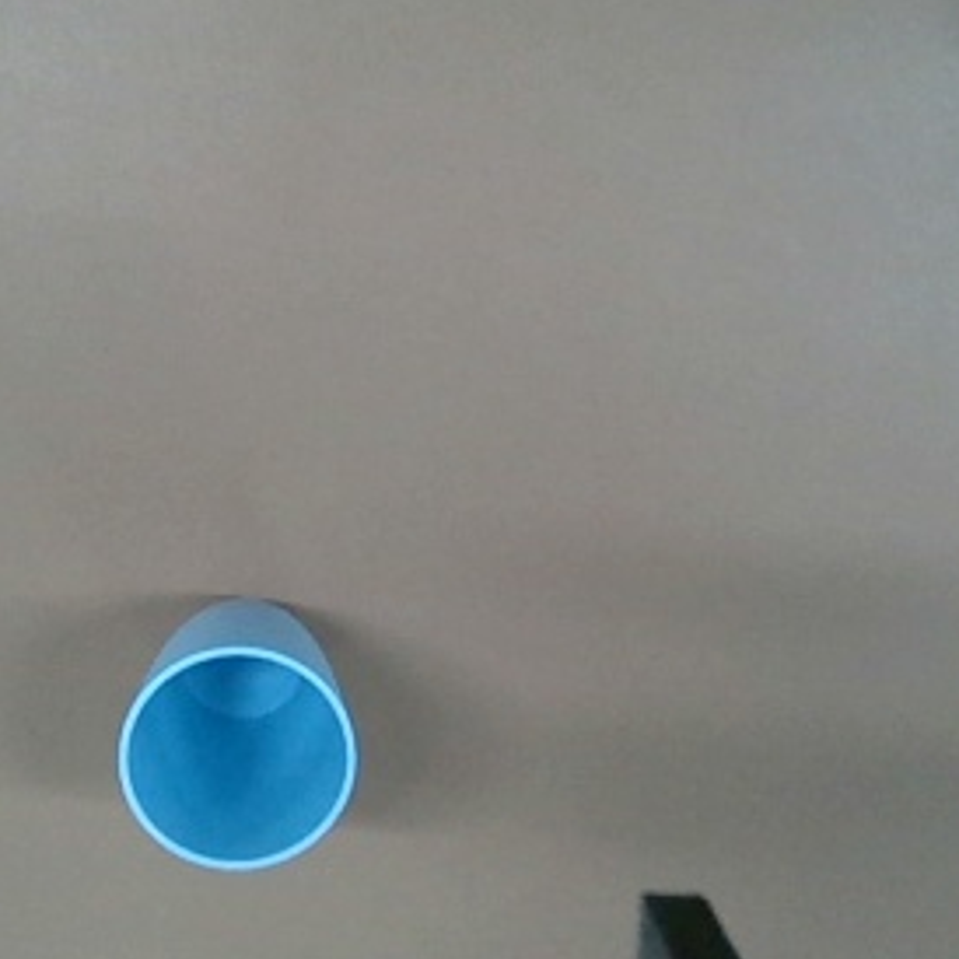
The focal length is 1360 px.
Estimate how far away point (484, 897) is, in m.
0.572
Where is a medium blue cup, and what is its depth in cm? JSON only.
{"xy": [239, 750], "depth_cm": 52.5}
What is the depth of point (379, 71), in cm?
51.7
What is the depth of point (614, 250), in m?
0.529
